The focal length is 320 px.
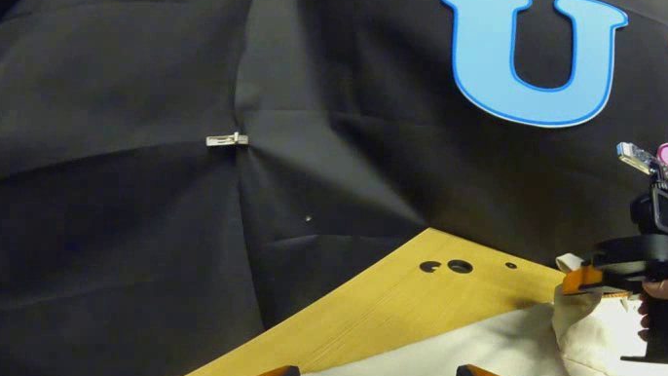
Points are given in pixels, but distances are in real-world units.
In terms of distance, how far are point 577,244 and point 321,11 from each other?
842 millimetres

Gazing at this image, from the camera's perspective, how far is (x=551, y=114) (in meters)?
0.44

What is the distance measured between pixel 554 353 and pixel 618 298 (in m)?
0.29

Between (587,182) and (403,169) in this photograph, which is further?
(403,169)

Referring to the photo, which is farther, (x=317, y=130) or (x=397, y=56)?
(x=317, y=130)

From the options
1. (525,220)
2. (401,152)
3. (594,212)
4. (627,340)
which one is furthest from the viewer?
(401,152)

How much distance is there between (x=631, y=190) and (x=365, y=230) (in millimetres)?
624

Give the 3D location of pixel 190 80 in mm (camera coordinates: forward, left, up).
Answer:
(584, 311, 269)

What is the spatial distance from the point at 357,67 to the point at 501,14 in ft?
1.14

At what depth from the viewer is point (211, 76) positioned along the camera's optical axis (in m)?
0.61

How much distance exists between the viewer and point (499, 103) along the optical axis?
498mm

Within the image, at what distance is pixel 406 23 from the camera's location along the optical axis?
1.821ft

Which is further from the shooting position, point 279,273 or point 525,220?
point 279,273

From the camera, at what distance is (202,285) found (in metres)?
0.64

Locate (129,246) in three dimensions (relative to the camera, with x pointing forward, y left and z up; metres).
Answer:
(0.538, 0.432, -0.114)

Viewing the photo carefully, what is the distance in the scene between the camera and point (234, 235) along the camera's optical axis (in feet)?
2.28

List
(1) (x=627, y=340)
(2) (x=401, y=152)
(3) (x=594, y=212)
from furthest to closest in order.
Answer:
(2) (x=401, y=152)
(3) (x=594, y=212)
(1) (x=627, y=340)

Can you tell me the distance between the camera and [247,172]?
0.71 meters

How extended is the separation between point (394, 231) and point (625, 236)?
21.68 inches

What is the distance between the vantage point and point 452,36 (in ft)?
1.66

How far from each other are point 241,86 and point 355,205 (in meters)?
0.43

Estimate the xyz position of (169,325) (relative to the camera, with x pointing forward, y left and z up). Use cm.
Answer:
(58.5, 39.7, -33.4)

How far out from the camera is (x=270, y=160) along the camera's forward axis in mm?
717
